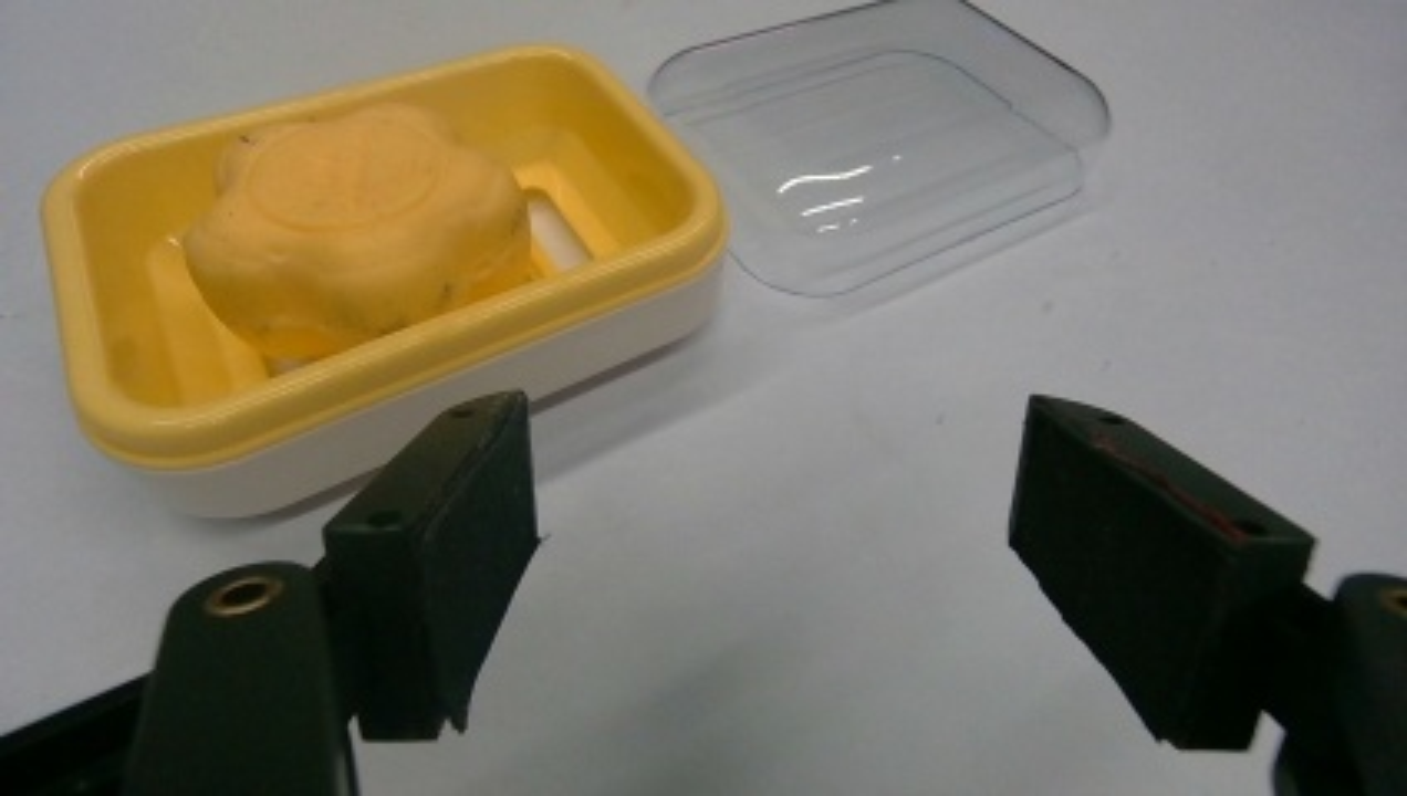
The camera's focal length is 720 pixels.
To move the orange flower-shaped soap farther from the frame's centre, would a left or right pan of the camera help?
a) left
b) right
b
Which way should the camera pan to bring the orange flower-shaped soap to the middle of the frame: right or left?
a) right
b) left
b
